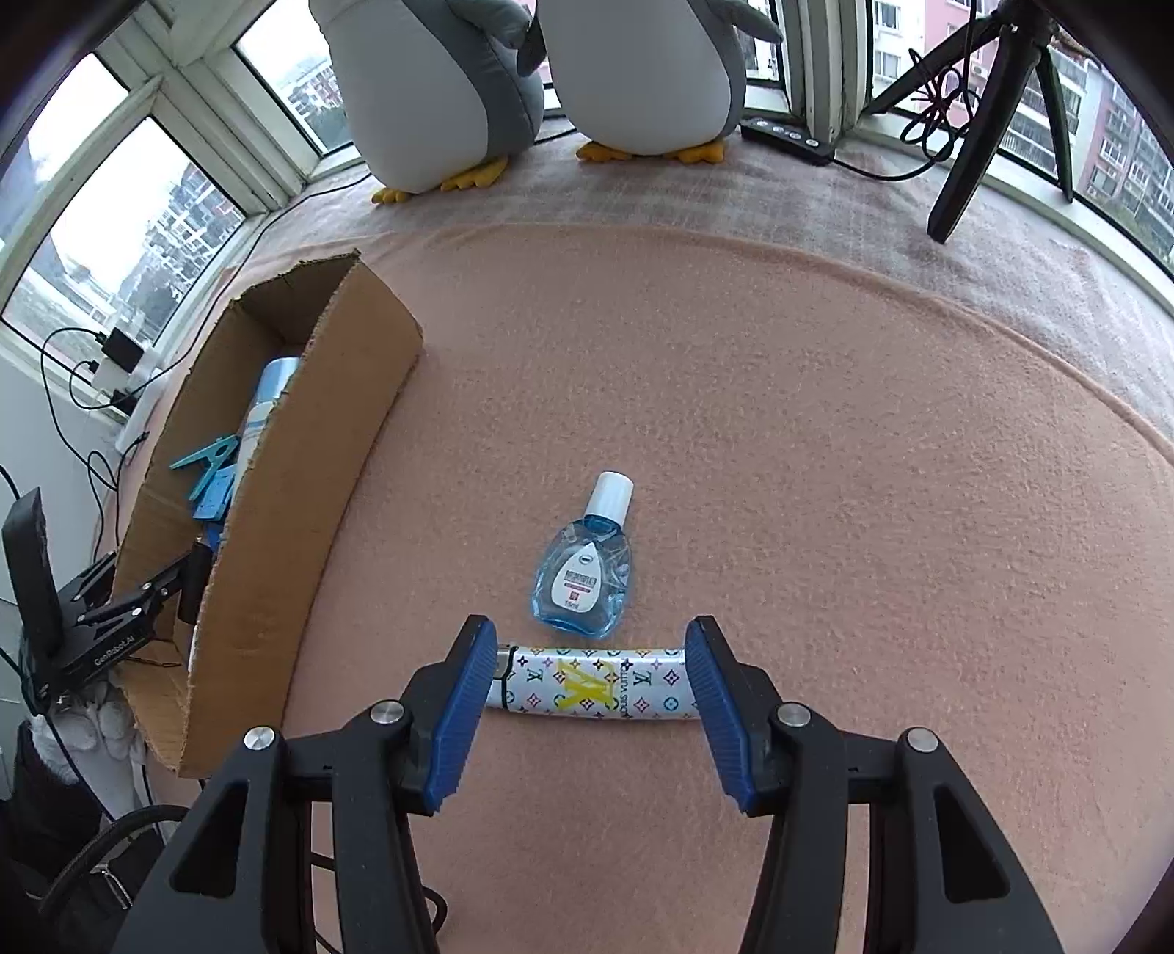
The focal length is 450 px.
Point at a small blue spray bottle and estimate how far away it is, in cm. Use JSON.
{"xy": [580, 584], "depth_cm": 13.9}
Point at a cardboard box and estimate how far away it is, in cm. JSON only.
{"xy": [328, 312], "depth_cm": 15.2}
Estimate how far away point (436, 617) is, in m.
0.168
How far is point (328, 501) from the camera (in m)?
0.182
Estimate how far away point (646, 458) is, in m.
0.166
